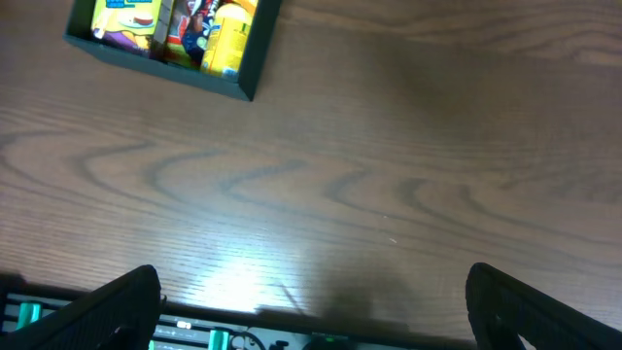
Operator: Where does the box at (238, 88) sit laterally compared with the fingertips?
Robot: left 3.2 in
Operator: Give the along-axis distance from the fingertip plane to the box at (238, 88).
Robot: about 11.4 in
